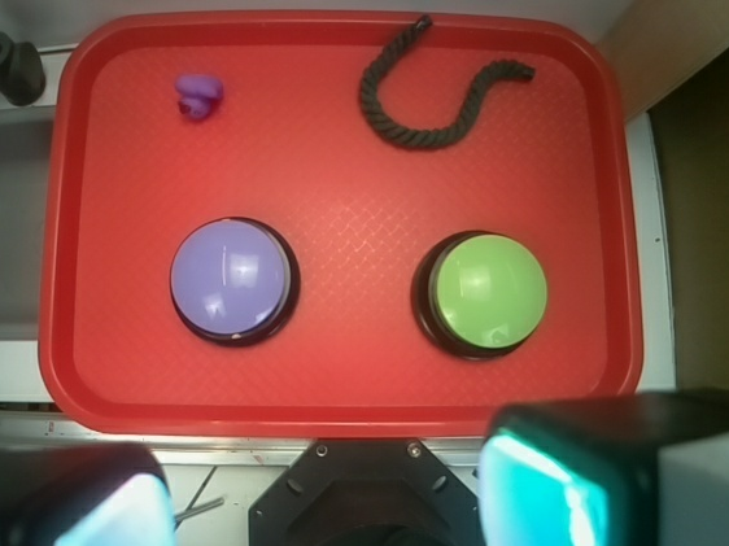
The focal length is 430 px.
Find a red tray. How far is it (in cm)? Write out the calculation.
Pixel: (337, 391)
Edges: (47, 224), (632, 224)
Size in the image = 632 - 47 = 585 px
Physical size: about 40.6 cm
Distance = focal length * physical size / size in the image = 430 * 40.6 / 585 = 29.8 cm
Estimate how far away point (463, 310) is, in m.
0.260
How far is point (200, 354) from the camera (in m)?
0.290
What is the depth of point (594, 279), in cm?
30.1
